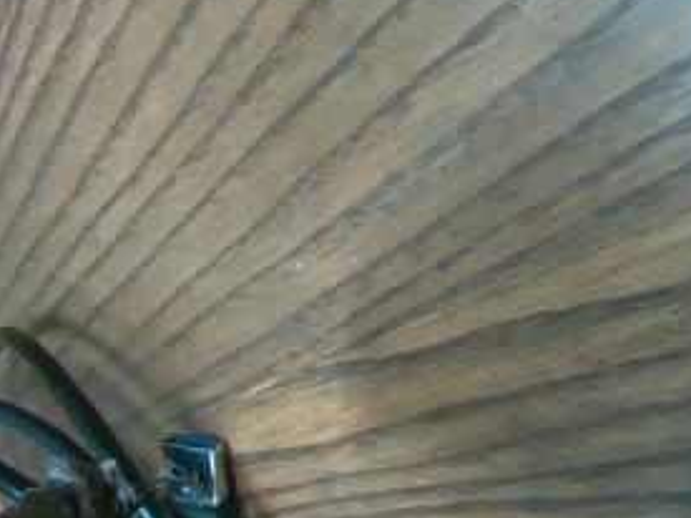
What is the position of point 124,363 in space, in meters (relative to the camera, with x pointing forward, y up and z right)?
(0.184, -0.022, -0.047)

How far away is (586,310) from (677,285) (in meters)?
0.01

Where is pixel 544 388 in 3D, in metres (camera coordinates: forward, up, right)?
(0.108, -0.017, 0.027)

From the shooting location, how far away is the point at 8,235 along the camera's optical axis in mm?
202

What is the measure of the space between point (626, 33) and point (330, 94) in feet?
0.15

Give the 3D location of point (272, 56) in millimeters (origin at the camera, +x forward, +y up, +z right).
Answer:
(121, 30, -10)

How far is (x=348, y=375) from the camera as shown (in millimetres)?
134

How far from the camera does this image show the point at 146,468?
19.4 centimetres

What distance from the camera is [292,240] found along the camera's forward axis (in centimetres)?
13.2

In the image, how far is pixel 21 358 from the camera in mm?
220

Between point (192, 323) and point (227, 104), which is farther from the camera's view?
point (192, 323)

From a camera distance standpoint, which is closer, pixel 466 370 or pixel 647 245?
pixel 647 245

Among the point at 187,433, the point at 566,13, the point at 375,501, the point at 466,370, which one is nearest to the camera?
the point at 566,13

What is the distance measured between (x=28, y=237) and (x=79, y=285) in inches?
0.78

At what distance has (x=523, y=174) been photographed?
9.8 cm

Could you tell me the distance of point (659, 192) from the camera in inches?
3.41

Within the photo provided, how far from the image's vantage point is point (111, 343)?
7.27 inches

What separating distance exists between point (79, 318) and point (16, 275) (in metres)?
0.03

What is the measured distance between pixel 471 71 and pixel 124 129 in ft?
0.26

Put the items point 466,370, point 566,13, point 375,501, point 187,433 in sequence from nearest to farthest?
point 566,13, point 466,370, point 375,501, point 187,433

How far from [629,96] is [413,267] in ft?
0.14

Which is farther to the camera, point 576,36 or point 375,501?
point 375,501

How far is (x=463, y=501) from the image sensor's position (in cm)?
12.6
